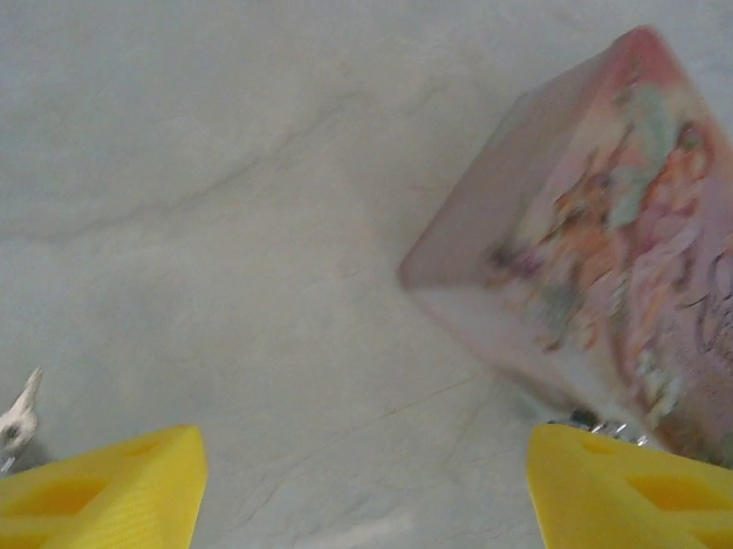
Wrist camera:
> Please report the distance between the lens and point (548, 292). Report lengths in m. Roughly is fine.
0.20 m
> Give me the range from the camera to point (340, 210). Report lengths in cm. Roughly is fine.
25 cm
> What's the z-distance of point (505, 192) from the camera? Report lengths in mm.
224 mm
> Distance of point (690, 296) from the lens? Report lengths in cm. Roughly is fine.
24 cm
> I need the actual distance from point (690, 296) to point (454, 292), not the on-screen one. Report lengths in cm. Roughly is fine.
13 cm
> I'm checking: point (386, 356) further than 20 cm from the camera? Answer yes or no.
yes
